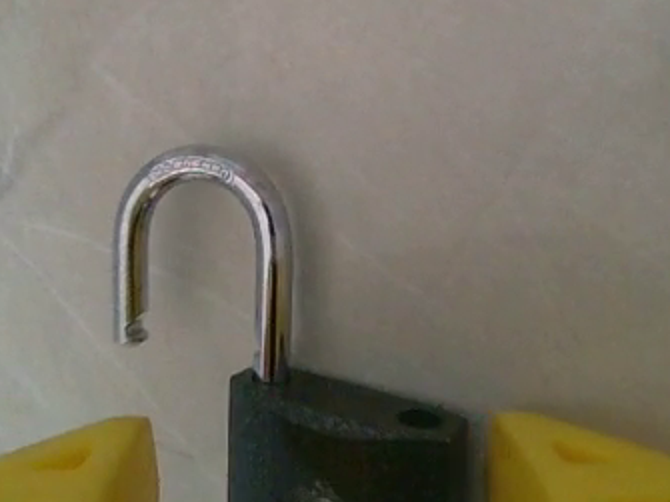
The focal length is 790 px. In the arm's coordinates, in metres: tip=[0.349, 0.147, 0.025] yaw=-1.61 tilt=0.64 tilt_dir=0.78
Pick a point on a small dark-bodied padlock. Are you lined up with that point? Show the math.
Small dark-bodied padlock: at (345, 473)
Going straight down, the gripper lands at: (319, 456)
Error right in the image: about 0.004 m
Error up in the image: about -0.001 m
Image right, in the arm's axes = (cos(yaw), sin(yaw)) = (cos(-1.61), sin(-1.61)) = (-0.039, -0.999)
Image up, in the arm's axes = (-sin(yaw), cos(yaw)) = (0.999, -0.039)
Move = error right * image right + error up * image up = 0.004 * (-0.039, -0.999) + (-0.001) * (0.999, -0.039) = (-0.001, -0.004) m
Goal = tip + move = (0.349, 0.147) + (-0.001, -0.004) = (0.348, 0.143) m
Distance to move = sqrt((-0.001)^2 + (-0.004)^2) = 0.004 m
Lined up (within 0.02 m)? 0.004 < 0.02, so yes
